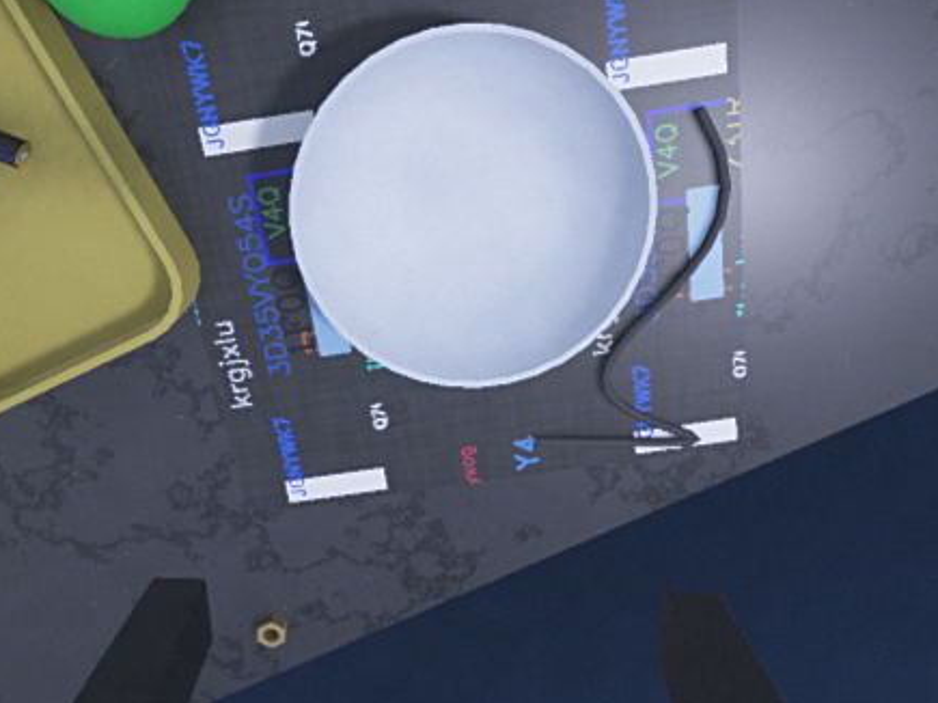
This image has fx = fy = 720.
1. From the fingertips, how would one move along the gripper's axes to arrive at the nut?
Left: 10.4 cm, down: 26.8 cm, forward: 25.9 cm
2. How far do I need to slide sideways to line up with the bowl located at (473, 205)?
Right: 1.6 cm
3. Which way is point (48, 331), left or right of the gripper jaws?
Left
4. In the direction the gripper is pointing, how far off is the bowl?
Roughly 27.5 cm
5. In a straight line, how far is point (518, 7) from the fingertips?
Roughly 30.0 cm
